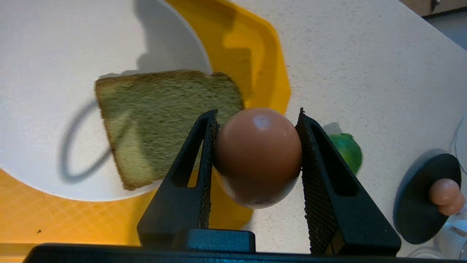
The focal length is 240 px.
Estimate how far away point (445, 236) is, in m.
0.52
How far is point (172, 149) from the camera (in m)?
0.23
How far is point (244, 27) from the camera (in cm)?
26.3
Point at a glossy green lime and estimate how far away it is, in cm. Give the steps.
Pixel: (347, 149)
Opposite edges: (338, 133), (360, 166)
Size in pixels = sqrt((360 - 338)**2 + (166 - 133)**2) = 40 px
Physical size ~ 5.2 cm
Distance from the camera = focal length * physical size / size in pixels = 240 * 5.2 / 40 = 31.2 cm
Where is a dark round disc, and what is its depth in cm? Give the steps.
Pixel: (416, 208)
Opposite edges: (408, 241), (444, 153)
Size in pixels = sqrt((444 - 408)**2 + (241 - 153)**2) = 95 px
Physical size ~ 19.0 cm
Distance from the camera = focal length * physical size / size in pixels = 240 * 19.0 / 95 = 48.0 cm
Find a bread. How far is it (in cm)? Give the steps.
Pixel: (161, 121)
Opposite edges: (107, 136), (242, 97)
Size in pixels = sqrt((242 - 107)**2 + (136 - 97)**2) = 141 px
Physical size ~ 13.1 cm
Distance from the camera = focal length * physical size / size in pixels = 240 * 13.1 / 141 = 22.3 cm
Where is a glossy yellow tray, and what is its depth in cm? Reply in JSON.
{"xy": [255, 47], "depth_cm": 27.7}
